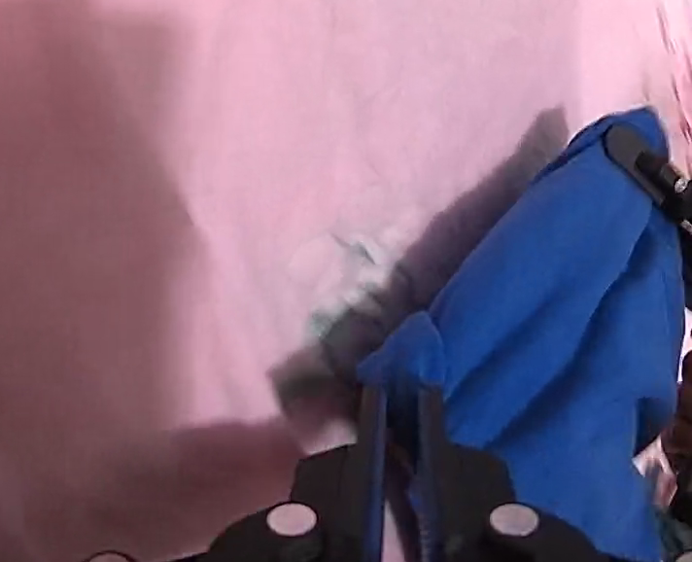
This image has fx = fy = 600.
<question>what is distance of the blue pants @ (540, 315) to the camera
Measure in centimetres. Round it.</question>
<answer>18</answer>
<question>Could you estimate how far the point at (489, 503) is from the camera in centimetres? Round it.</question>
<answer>9</answer>
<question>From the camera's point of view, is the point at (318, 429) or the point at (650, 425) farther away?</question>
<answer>point at (650, 425)</answer>
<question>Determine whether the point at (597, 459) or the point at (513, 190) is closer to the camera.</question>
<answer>point at (597, 459)</answer>
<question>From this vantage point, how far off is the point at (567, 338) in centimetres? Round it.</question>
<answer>18</answer>
